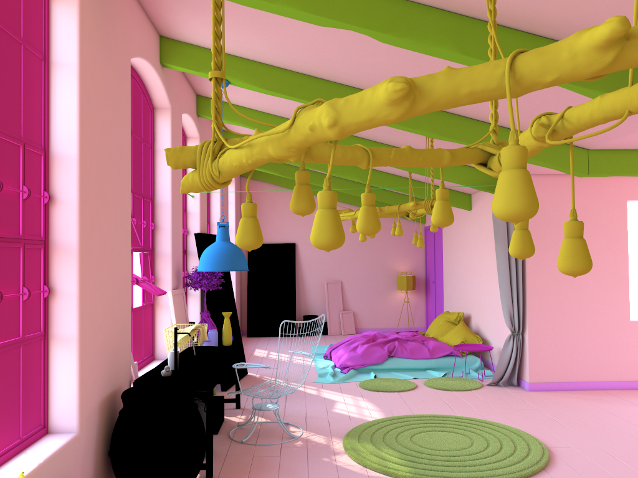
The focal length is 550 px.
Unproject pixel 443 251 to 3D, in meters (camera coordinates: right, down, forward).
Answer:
(2.65, 0.14, 11.80)

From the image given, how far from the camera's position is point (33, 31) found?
344 centimetres

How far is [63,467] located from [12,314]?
3.17ft

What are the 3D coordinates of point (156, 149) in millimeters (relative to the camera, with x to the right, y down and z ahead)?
(-1818, -1080, 6188)

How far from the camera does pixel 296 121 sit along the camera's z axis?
160cm

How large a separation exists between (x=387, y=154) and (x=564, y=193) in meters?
6.08

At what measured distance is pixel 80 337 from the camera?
3565 millimetres

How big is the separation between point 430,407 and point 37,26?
5.58m

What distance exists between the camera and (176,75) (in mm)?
6464

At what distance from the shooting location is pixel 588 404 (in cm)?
672

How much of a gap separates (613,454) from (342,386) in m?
3.63

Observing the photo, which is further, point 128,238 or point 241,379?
point 241,379

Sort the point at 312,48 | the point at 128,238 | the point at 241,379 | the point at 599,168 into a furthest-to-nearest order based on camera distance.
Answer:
1. the point at 241,379
2. the point at 599,168
3. the point at 312,48
4. the point at 128,238

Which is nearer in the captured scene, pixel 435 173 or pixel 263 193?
pixel 435 173

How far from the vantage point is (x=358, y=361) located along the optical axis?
876 centimetres

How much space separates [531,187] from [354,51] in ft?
12.9

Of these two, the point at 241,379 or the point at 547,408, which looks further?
the point at 241,379

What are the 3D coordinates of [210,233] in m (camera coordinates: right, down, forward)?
(-1.97, -0.22, 9.99)

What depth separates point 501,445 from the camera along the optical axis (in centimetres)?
516

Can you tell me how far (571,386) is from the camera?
7.45m

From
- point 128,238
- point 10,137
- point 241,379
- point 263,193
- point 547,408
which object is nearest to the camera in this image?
point 10,137

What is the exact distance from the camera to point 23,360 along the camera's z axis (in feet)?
10.7

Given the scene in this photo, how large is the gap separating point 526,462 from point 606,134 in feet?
10.2
